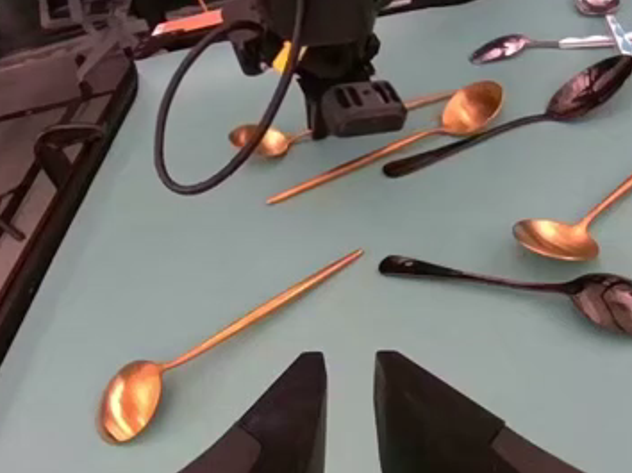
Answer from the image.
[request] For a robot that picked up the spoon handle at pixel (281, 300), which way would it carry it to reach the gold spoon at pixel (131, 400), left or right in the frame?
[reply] left
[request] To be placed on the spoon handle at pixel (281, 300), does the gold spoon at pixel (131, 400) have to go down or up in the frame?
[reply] up
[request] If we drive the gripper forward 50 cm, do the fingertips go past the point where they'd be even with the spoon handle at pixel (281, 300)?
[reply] yep
